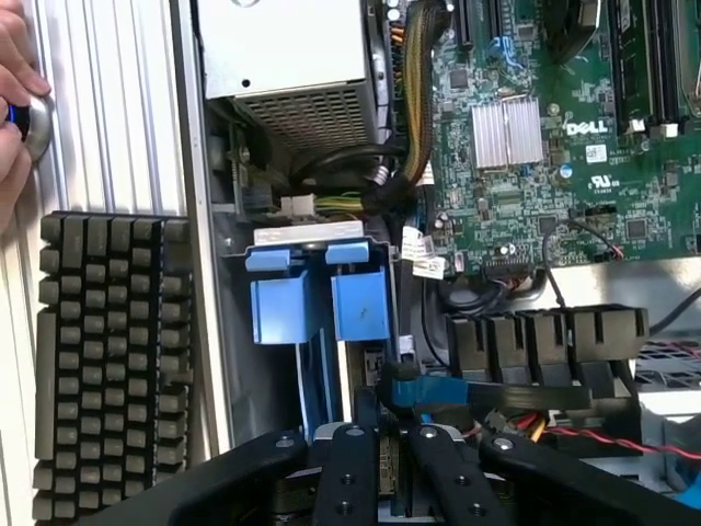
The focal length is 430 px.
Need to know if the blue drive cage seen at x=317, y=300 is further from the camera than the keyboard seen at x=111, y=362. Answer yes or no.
no
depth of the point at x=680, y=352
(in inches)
10.7 inches
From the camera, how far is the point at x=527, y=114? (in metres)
0.286 metres
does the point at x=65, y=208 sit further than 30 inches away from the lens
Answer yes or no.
no
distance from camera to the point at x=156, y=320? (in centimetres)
32.0 centimetres
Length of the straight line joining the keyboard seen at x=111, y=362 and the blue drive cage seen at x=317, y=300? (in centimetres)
21.3 centimetres
